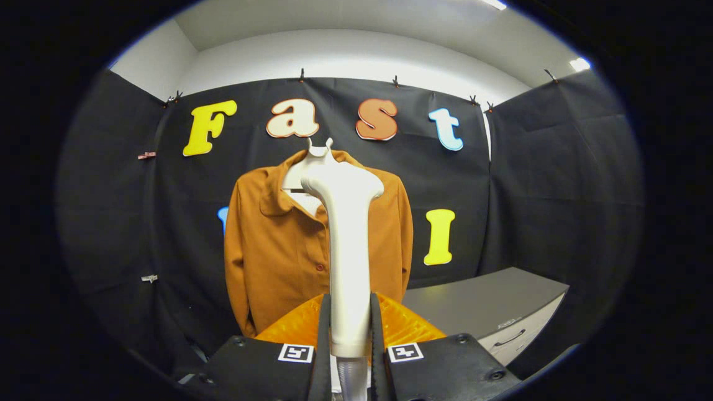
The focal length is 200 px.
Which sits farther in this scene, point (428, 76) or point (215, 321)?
point (428, 76)

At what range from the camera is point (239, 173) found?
74.8 centimetres

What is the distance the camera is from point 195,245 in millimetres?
673

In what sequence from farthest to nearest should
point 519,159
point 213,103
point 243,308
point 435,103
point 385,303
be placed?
point 435,103 → point 519,159 → point 213,103 → point 243,308 → point 385,303

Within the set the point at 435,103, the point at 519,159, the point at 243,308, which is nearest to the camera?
the point at 243,308

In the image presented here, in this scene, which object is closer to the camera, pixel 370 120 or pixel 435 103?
pixel 370 120

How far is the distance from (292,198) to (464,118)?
110.0cm

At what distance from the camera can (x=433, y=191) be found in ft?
2.994

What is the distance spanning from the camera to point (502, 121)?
0.890 m

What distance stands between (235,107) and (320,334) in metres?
1.059

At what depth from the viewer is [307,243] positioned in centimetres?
40.4

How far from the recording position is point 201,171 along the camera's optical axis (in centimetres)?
70.1

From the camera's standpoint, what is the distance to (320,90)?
0.853 m

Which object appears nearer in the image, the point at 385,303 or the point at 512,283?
the point at 385,303

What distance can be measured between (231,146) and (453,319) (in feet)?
3.442

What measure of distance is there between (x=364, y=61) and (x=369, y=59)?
0.131 ft

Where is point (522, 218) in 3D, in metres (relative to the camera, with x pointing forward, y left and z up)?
(0.765, -0.831, -0.093)

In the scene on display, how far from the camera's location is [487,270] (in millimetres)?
941

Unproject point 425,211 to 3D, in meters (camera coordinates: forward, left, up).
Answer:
(0.907, -0.319, -0.059)

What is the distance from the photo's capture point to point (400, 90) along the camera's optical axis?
3.037 feet

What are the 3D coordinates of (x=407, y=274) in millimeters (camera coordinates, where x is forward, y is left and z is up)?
(422, -115, -191)

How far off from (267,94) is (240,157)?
0.397 m

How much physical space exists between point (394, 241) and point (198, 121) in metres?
1.060
